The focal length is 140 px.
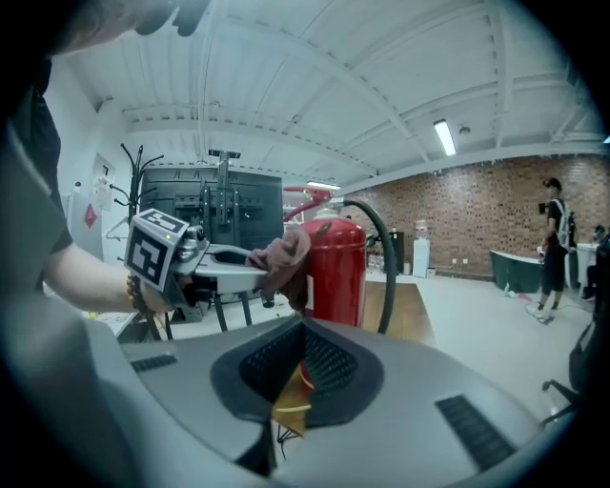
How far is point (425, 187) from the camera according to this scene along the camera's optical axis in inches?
107.83

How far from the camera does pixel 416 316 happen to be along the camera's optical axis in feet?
1.604

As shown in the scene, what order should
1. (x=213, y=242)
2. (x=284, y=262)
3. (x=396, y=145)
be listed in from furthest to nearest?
(x=396, y=145) → (x=213, y=242) → (x=284, y=262)

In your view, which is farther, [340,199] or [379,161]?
[379,161]

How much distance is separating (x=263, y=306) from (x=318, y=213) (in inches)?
88.18

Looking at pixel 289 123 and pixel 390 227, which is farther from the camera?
pixel 390 227

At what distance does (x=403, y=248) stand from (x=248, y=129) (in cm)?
422.4

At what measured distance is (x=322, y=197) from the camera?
0.777ft

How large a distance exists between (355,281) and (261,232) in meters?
1.123

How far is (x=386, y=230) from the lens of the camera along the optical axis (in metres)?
0.191

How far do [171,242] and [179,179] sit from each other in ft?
3.933

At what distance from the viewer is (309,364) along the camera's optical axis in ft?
0.293

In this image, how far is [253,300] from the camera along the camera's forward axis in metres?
2.318

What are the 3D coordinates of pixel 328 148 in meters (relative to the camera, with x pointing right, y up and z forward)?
(0.533, 2.045, 2.796)

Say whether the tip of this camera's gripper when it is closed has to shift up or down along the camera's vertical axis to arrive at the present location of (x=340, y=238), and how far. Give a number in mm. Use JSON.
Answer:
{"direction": "up", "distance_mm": 57}

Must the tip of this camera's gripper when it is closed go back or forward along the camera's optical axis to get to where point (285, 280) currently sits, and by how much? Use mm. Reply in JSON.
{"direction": "forward", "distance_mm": 82}

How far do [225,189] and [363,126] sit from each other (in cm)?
253.2

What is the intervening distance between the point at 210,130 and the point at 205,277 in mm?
2619

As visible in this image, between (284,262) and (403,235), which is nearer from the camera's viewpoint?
(284,262)

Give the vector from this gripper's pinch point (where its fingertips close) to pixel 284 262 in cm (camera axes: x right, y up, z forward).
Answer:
(-1.7, 2.7, 7.2)

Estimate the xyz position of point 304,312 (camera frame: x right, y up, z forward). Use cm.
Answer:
(0.1, -11.0, 21.2)

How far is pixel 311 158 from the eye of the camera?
323.7 cm

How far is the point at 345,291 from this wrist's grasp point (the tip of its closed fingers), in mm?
110

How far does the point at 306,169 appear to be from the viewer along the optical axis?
380.4cm

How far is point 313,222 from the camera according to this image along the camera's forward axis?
211 millimetres

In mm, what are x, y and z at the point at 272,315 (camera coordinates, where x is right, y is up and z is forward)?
(-443, -1022, 1861)

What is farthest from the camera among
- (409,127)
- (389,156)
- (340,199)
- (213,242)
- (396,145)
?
(389,156)
